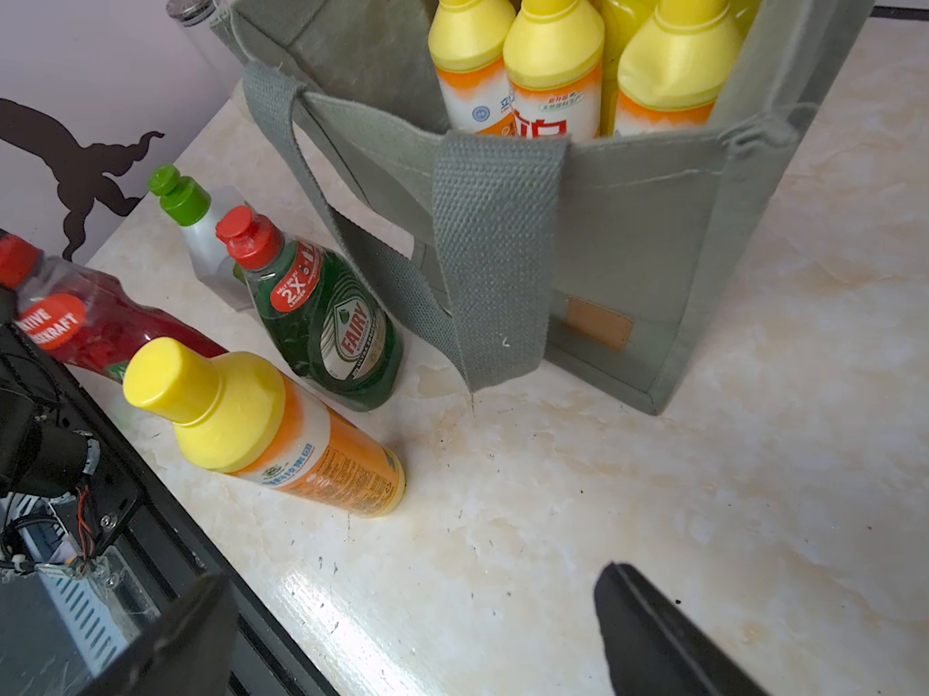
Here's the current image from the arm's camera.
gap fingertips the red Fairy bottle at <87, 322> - 22.9 cm.
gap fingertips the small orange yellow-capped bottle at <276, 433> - 13.3 cm.
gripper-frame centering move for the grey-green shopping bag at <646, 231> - Right: 8.5 cm / up: 4.6 cm.
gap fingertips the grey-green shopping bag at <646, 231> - 14.4 cm.
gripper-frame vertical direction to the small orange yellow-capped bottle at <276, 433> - Down.
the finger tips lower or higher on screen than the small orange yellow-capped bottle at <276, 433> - Lower.
